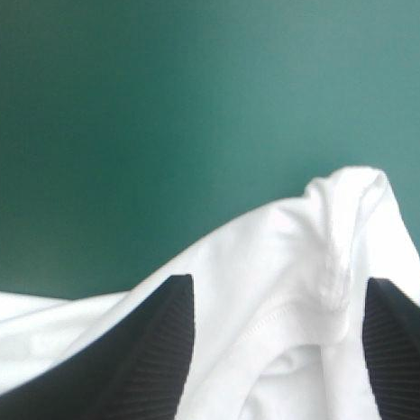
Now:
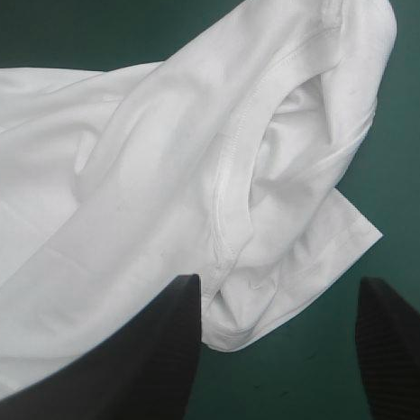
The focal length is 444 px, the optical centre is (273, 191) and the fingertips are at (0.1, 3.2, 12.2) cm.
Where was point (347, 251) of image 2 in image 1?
out of view
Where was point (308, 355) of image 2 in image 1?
out of view
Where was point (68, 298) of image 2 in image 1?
out of view
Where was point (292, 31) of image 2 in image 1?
[279, 284]
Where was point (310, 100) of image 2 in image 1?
[308, 363]
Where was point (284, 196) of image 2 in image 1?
out of view
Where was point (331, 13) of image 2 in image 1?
[333, 297]
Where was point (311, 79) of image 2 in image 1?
[307, 345]
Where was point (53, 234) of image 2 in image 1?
out of view
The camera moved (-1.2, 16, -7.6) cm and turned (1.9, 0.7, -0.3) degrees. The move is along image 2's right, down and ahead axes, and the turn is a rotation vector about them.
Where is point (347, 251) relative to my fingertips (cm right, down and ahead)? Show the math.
Same point in image 1: out of view, so can't triangulate
Estimated depth ≈ 30.5 cm
Right of the camera = (x − centre x) × depth / focal length = (347 − 273) × 30.5 / 444 = 5.1 cm
Down from the camera = (y − centre y) × depth / focal length = (251 − 191) × 30.5 / 444 = 4.1 cm
Offset = (right, down, depth) − fingertips = (5.1, 4.1, 30.5) − (0.1, 3.2, 12.2) = (5.0, 0.9, 18.3) cm
Between the fingers? no
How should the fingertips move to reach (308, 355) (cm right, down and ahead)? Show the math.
Same point in image 1: out of view, so can't triangulate
Estimated depth ≈ 31.0 cm
Right of the camera = (x − centre x) × depth / focal length = (308 − 273) × 31.0 / 444 = 2.4 cm
Down from the camera = (y − centre y) × depth / focal length = (355 − 191) × 31.0 / 444 = 11.5 cm
Offset = (right, down, depth) − fingertips = (2.4, 11.5, 31.0) − (0.1, 3.2, 12.2) = (2.3, 8.3, 18.8) cm
Between the fingers? no
